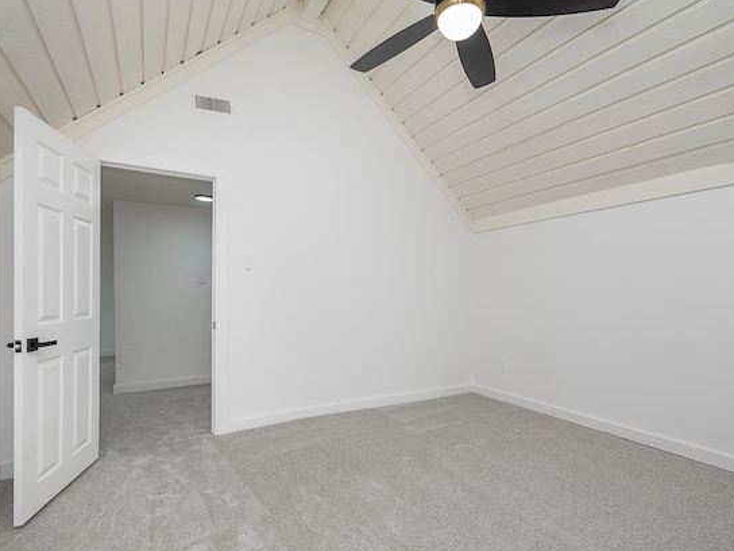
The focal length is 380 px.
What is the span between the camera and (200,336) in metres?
4.61

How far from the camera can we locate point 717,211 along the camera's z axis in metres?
2.49

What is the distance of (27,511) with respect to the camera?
5.86 ft

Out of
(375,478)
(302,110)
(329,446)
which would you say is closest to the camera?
(375,478)

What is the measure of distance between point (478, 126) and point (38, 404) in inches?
135

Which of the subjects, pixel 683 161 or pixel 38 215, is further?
pixel 683 161

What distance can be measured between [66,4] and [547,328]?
3830 millimetres

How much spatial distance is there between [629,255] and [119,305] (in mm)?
4934

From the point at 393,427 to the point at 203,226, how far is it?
3.31 m

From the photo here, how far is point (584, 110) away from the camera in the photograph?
2.59 metres

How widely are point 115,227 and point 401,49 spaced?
375 centimetres

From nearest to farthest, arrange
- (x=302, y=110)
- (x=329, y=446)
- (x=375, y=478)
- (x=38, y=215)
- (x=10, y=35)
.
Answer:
(x=10, y=35) < (x=38, y=215) < (x=375, y=478) < (x=329, y=446) < (x=302, y=110)

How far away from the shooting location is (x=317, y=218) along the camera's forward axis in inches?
132

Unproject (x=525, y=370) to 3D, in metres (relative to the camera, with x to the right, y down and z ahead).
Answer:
(1.51, 0.91, 3.68)

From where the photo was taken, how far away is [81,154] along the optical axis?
2.28 metres

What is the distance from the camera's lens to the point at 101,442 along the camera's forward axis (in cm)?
272

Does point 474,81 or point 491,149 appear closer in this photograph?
point 474,81

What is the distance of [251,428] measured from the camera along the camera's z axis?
300 centimetres

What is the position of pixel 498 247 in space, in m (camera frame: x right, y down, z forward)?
(1.35, -0.29, 3.96)

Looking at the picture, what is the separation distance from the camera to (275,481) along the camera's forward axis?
2.21m

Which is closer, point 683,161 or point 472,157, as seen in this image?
point 683,161

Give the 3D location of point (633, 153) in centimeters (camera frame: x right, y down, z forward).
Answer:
(184, -84, 266)

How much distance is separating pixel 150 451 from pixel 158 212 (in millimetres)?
2854
